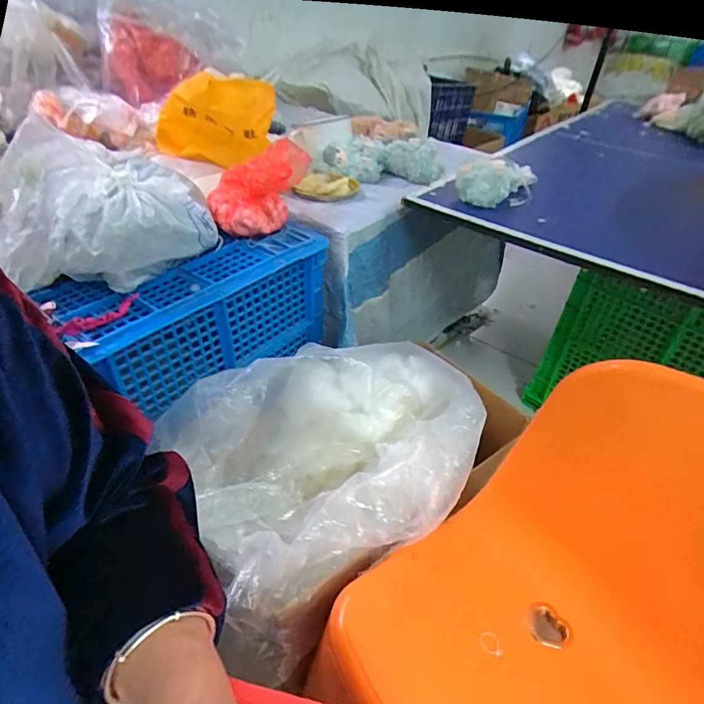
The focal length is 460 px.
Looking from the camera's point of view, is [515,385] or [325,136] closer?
[325,136]

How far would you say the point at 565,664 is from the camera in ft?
1.679

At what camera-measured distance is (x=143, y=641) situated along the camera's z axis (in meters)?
0.262

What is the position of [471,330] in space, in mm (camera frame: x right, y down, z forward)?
(373, -68, 1441)

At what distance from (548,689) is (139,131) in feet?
3.656

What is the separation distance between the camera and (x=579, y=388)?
50.7 centimetres

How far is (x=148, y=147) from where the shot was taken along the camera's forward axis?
91.4 centimetres

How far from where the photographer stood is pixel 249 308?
0.703 metres

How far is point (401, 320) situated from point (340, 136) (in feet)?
1.364

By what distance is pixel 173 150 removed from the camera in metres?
0.868

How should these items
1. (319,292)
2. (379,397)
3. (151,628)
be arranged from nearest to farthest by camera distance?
(151,628) → (379,397) → (319,292)

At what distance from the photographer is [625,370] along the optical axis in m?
0.467

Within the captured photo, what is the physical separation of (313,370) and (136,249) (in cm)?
31.0

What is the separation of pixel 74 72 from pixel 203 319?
69.3 cm

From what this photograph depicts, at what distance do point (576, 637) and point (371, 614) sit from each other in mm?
233

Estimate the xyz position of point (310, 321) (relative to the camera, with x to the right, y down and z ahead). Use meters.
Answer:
(-0.075, -0.055, 0.837)

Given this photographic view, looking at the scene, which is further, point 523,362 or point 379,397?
point 523,362

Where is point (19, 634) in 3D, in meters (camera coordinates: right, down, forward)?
(-0.162, 0.137, 0.224)

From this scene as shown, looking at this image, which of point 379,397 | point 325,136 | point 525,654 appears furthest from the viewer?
point 325,136

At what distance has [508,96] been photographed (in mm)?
2018

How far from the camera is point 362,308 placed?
3.012 feet

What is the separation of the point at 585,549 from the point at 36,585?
545 millimetres
